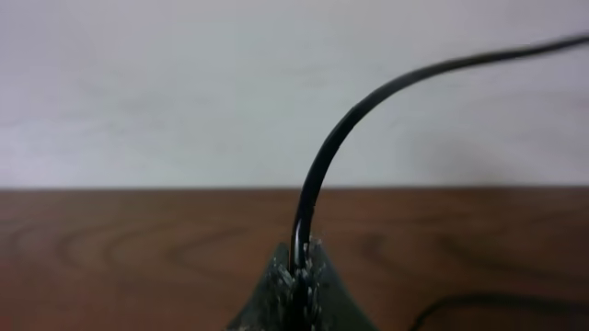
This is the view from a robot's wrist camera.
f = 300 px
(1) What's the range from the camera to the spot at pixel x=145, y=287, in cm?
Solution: 33.6cm
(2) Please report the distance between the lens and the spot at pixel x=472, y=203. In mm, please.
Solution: 311mm
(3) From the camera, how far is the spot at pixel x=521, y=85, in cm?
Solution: 24.2cm
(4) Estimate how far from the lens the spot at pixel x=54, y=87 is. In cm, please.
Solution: 36.0cm
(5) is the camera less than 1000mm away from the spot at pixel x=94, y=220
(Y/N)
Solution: Y
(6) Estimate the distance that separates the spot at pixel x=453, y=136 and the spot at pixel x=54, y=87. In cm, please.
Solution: 45.6cm
